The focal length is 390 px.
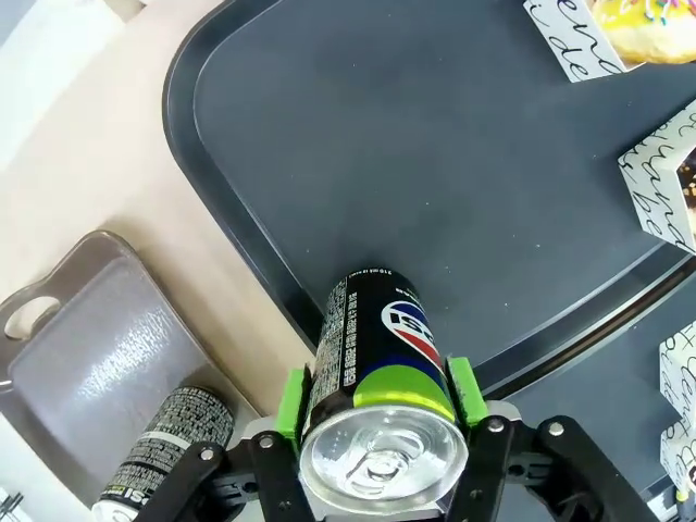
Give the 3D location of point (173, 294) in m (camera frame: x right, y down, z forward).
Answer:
(-0.108, 0.017, 0.228)

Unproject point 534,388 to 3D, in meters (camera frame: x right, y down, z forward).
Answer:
(0.125, 0.082, 0.235)

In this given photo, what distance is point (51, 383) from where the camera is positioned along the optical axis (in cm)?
26.5

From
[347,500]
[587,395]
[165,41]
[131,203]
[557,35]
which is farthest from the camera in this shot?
[587,395]

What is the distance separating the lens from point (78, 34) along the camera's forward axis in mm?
178

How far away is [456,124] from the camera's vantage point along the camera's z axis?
187mm

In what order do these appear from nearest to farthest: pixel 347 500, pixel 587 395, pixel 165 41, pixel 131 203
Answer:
pixel 347 500 < pixel 165 41 < pixel 131 203 < pixel 587 395

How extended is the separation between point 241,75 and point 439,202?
12.4cm

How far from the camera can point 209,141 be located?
197mm

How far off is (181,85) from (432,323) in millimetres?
195

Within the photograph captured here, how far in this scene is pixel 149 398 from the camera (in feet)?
0.837

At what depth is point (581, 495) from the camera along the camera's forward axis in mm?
74

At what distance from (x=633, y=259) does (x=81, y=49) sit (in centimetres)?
37.4

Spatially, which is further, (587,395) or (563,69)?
(587,395)

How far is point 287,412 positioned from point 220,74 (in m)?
0.168

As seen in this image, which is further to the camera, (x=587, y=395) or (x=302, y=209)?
(x=587, y=395)

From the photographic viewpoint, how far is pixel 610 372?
0.229 m

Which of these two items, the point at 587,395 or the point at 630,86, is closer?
the point at 630,86

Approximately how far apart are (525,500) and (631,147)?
0.288 meters

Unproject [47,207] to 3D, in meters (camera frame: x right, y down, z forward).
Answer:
(-0.209, -0.041, 0.217)

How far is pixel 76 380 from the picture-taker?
0.259m

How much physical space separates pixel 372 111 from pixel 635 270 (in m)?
0.190

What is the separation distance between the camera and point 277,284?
219 mm
